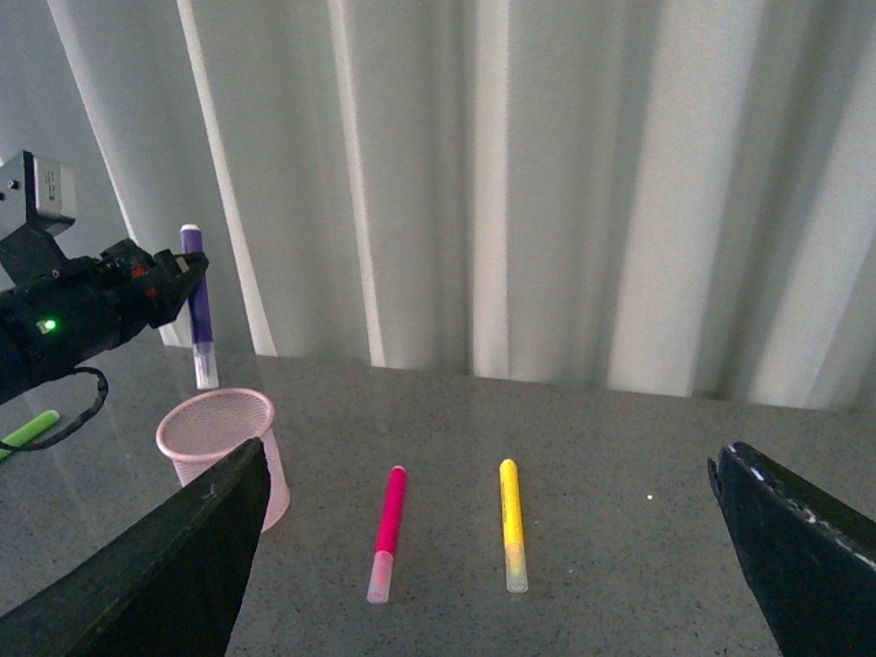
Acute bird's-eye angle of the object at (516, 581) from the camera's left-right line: 87 deg
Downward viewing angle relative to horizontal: 27 deg
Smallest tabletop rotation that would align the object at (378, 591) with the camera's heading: 4 deg
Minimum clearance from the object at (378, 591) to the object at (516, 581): 8.5 cm
